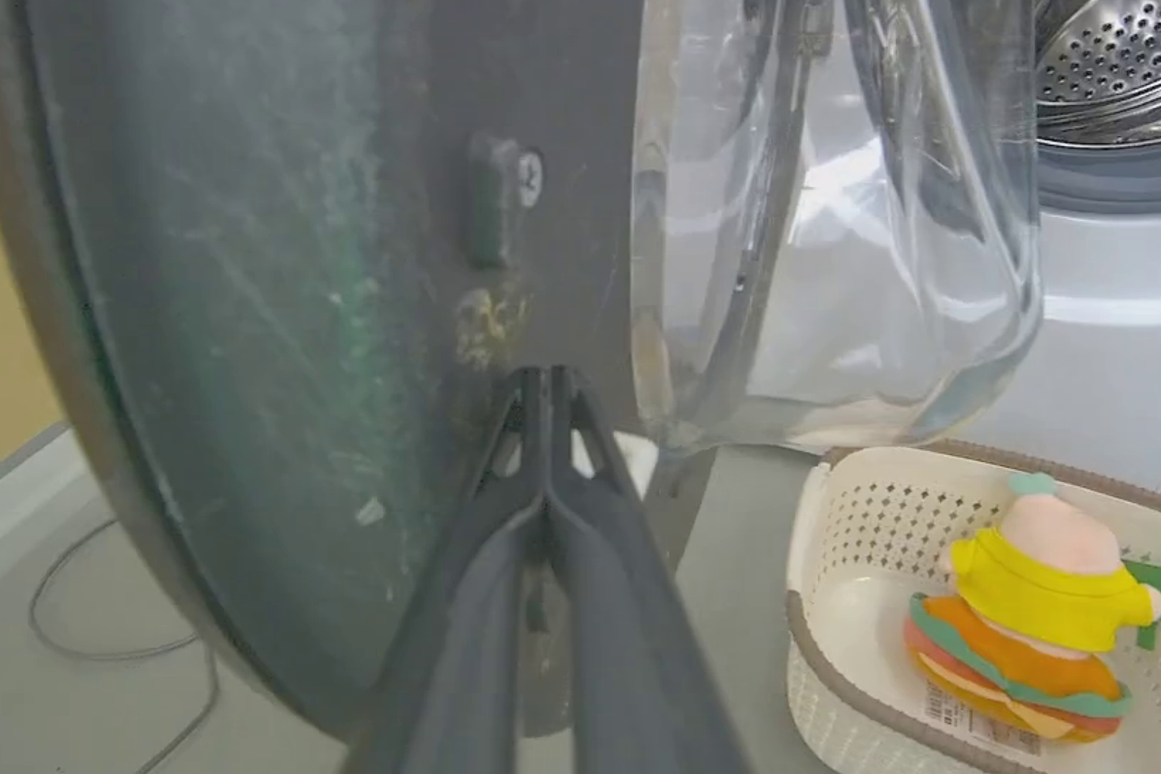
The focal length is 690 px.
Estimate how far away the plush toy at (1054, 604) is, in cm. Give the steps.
Physical size ≈ 15.8 cm
Edges: (981, 712), (1108, 527)
Apparent size = √((1108 - 981)² + (712 - 527)²) = 224 px
Distance = focal length × physical size / apparent size = 690 × 15.8 / 224 = 48.7 cm
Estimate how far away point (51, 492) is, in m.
0.799
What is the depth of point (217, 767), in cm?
53.8
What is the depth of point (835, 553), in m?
0.591
